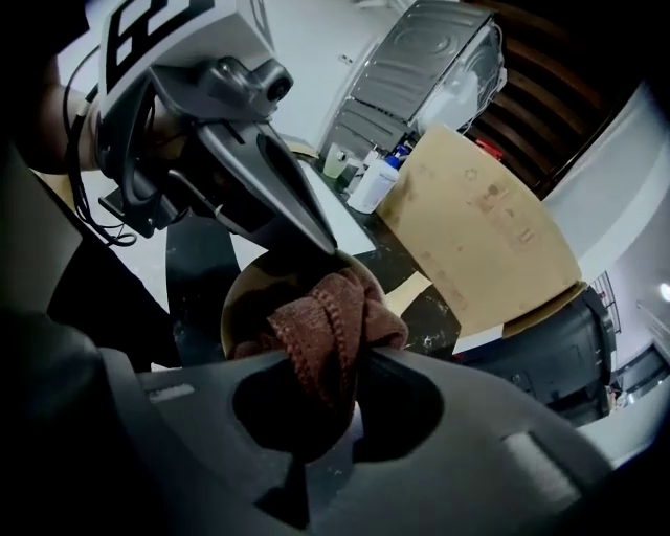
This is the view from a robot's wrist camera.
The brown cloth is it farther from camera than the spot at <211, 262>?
No.

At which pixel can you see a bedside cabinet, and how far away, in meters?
No bedside cabinet in view, so I can't say.

